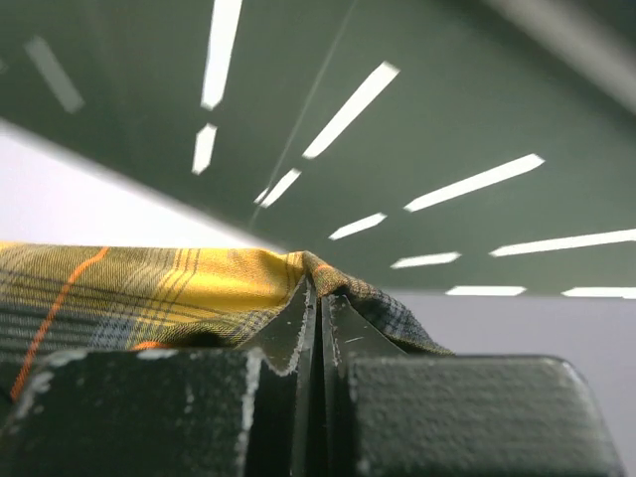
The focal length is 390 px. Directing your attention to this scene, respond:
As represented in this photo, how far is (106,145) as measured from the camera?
2.432ft

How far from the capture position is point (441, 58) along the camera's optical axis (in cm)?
56.4

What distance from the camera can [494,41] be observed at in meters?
0.55

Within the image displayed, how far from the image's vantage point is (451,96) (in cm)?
58.8

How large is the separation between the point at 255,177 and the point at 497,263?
48.3cm

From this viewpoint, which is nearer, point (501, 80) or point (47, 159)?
point (501, 80)

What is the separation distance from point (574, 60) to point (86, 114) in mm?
805

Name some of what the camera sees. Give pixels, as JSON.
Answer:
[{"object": "shirt", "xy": [180, 283]}]

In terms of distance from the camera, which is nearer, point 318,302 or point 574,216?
point 318,302

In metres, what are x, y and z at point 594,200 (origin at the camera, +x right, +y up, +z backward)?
(0.462, 0.051, -0.641)

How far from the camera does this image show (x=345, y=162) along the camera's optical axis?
674 millimetres

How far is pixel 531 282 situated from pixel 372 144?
0.41 metres

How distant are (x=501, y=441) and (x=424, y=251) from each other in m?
0.74

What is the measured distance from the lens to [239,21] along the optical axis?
0.58 m

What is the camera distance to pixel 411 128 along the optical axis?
62.3 cm

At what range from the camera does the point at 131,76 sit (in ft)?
2.12

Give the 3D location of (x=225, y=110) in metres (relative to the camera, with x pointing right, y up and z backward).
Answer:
(-0.156, 0.202, -0.655)
